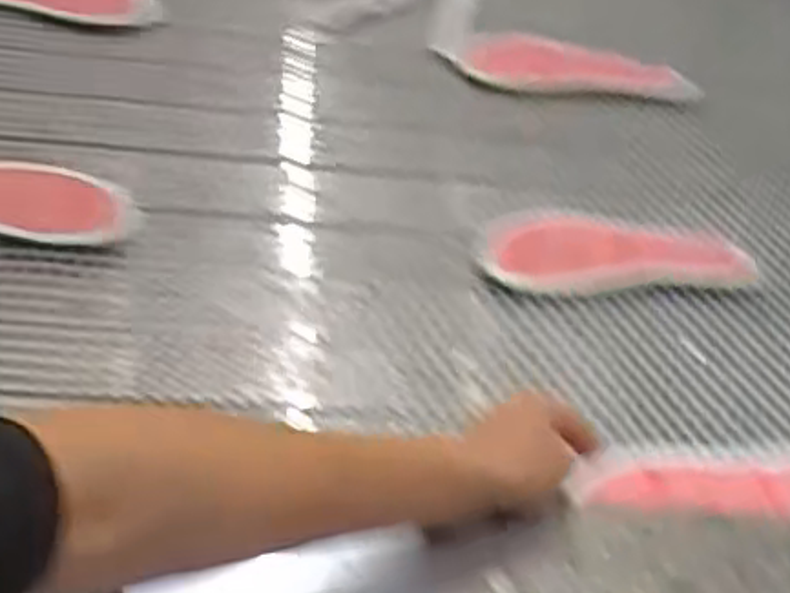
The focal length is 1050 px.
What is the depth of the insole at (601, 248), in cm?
86.9
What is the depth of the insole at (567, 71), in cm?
100.0
